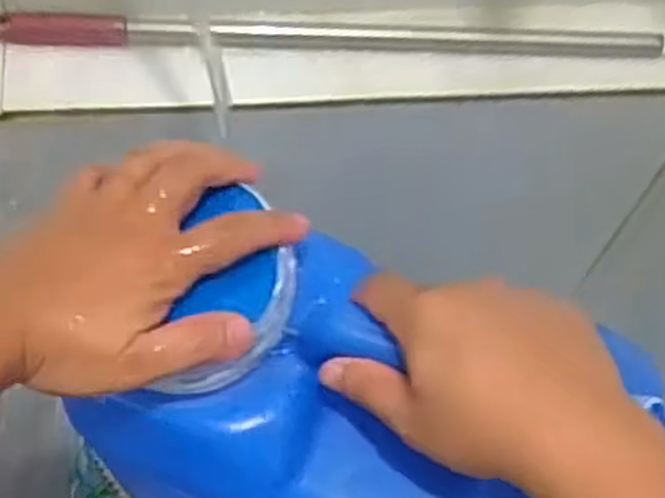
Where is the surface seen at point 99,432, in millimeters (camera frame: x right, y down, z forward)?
(-134, 105, 484)

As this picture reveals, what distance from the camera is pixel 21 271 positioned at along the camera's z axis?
39.7cm

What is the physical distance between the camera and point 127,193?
0.435 meters

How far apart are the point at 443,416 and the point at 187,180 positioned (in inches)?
7.01

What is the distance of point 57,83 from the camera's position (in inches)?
25.57

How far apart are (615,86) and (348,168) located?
204 millimetres

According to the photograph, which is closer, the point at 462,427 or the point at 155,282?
the point at 462,427

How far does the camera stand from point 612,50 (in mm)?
681

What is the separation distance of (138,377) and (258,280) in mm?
82

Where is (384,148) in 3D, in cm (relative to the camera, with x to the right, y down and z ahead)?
(3.8, -7.3, 66.7)

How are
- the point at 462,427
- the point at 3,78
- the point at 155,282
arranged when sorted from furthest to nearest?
the point at 3,78, the point at 155,282, the point at 462,427

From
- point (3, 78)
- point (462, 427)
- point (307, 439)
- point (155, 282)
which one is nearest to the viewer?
point (462, 427)

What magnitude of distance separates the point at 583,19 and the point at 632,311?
0.235 meters

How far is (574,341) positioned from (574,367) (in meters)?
0.018

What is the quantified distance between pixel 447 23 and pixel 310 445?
1.205 feet

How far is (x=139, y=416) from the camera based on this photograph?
18.41 inches

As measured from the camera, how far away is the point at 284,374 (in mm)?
458

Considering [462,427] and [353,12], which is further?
[353,12]

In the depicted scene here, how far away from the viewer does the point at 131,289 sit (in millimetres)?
406

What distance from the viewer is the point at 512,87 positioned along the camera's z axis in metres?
0.665

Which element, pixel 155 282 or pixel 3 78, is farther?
pixel 3 78

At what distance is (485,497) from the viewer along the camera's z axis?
1.355 ft

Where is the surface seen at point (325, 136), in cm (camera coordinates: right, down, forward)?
(-0.6, -8.4, 67.6)
